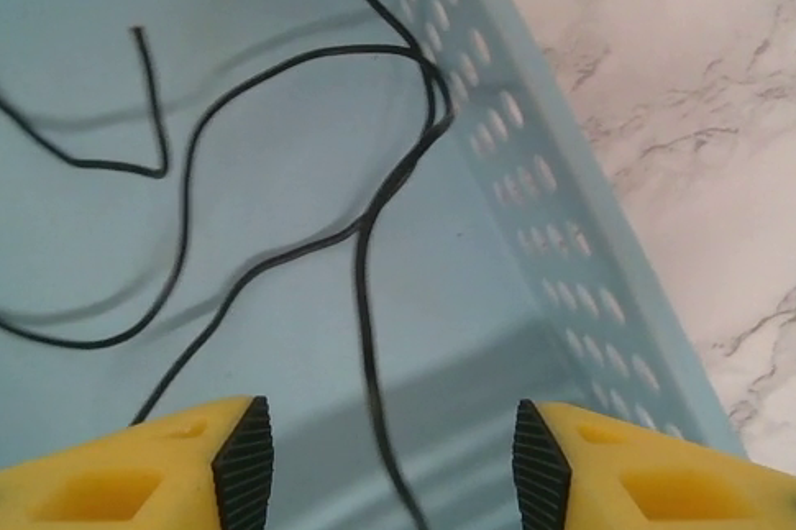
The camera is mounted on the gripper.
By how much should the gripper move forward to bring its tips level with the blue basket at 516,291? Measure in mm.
92 millimeters.
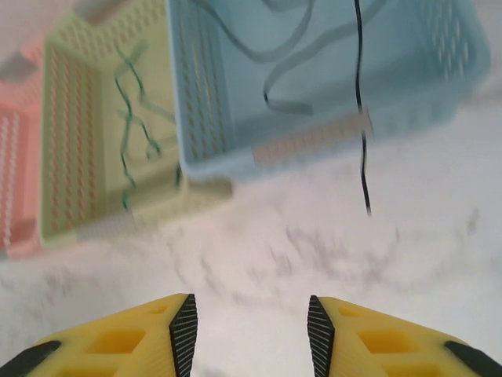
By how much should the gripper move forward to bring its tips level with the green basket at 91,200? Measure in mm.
280 millimeters.
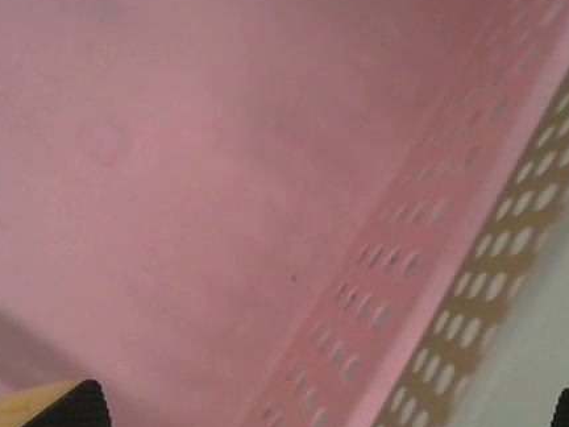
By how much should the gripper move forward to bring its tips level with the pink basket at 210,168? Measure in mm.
110 millimeters.
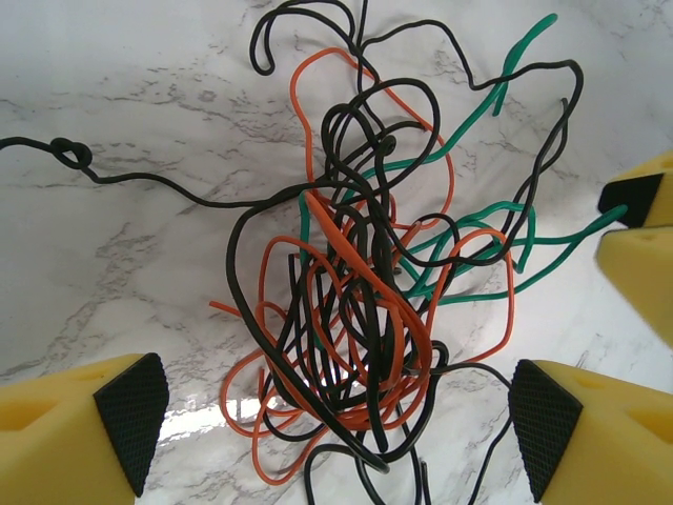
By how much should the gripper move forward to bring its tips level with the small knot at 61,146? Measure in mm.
49 millimeters.
